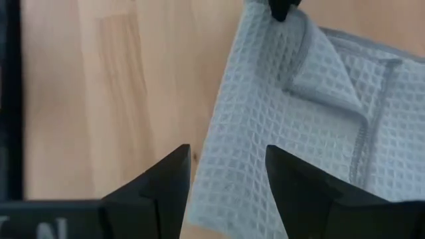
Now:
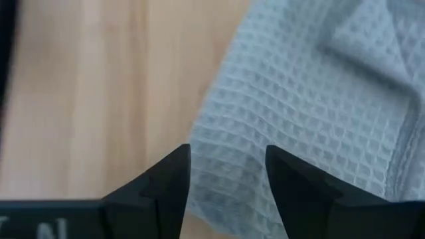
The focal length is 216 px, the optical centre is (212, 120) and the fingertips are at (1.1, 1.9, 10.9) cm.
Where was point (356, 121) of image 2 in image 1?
[323, 140]
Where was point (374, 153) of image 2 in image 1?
[338, 162]
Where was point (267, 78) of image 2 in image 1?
[255, 109]
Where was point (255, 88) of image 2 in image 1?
[247, 119]
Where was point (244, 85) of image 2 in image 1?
[238, 117]
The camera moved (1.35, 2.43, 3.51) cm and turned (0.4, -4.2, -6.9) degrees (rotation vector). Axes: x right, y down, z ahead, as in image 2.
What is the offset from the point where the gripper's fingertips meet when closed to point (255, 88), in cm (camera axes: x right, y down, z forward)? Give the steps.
Same point in image 1: (247, 119)
Lens distortion: small
With the camera's turn undone = (247, 119) rotated by (-0.4, 4.2, 6.9) degrees = (263, 126)
Parallax in y = 126 - 88 = 38 px
Pixels from centre = 126 - 120 = 6 px
Depth = (focal length · move down - pixels from centre · move ahead) / parallax = (216 · 2.43 - 6 · 3.51) / 38 = (524.88 - 21.06) / 38 = 503.82 / 38 = 13.3 cm
Right of the camera = (x - centre x) · depth / focal length = (255 - 212) · 13.3 / 216 = 2.6 cm
Down from the camera = (y - centre y) · depth / focal length = (88 - 120) · 13.3 / 216 = -2.0 cm
From the fingertips = (right, down, depth) - fingertips = (2.6, -2.0, 13.3) - (1.1, 1.9, 10.9) = (1.5, -3.9, 2.4) cm
Between the fingers? no
